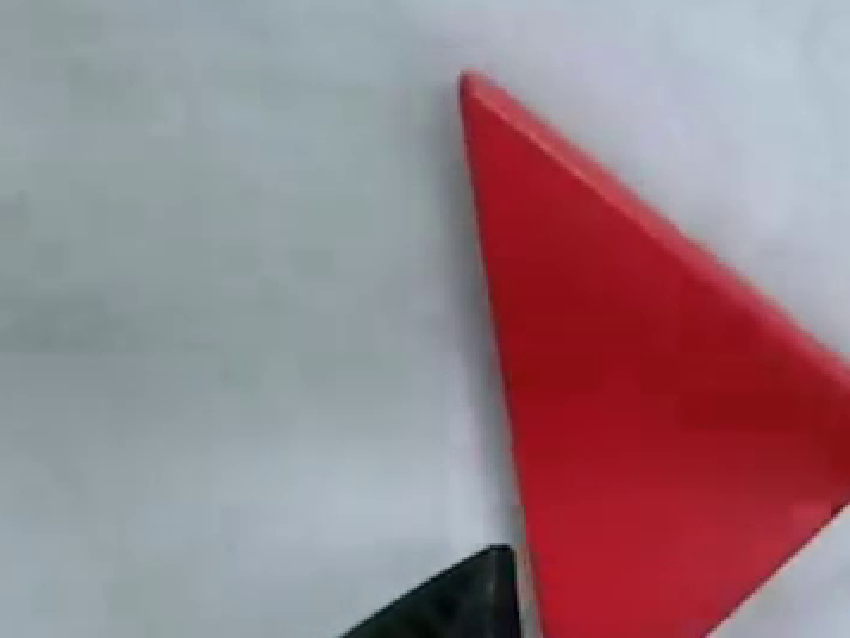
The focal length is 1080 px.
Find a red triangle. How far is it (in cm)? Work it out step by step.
Position in the image: (663, 339)
Endpoints: (509, 417), (840, 361)
Apparent size = √((840 - 509)² + (417 - 361)²) = 336 px
True size ≈ 4.0 cm
Depth = focal length · true size / apparent size = 1080 · 4.0 / 336 = 12.9 cm
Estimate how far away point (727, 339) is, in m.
0.126
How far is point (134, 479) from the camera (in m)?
0.148
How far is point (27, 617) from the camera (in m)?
0.160
